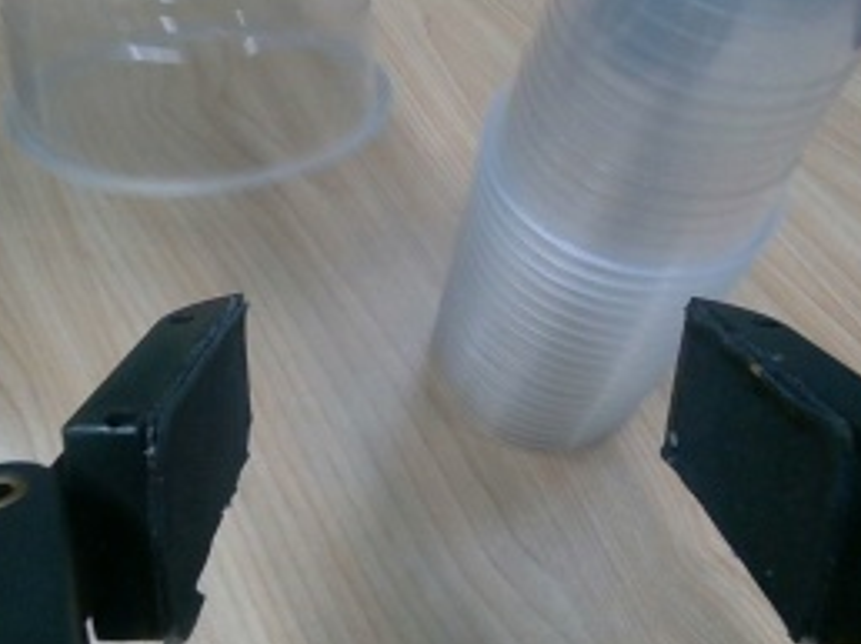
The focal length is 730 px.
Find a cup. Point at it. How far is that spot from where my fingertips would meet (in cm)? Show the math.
Where the fingertips would meet: at (446, 358), depth ≈ 11.2 cm
Cup: at (201, 88), depth ≈ 30.4 cm
Forward = object depth − fingertip depth = 30.4 − 11.2 = 19.2 cm
Right of the fingertips ≈ -8.7 cm
Down from the fingertips ≈ -10.2 cm
Distance = √(forward² + right² + down²) = √(19.2² + (-8.7)² + (-10.2)²) = 23.4 cm
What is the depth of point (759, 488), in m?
0.081
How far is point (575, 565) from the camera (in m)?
0.206
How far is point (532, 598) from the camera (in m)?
0.200
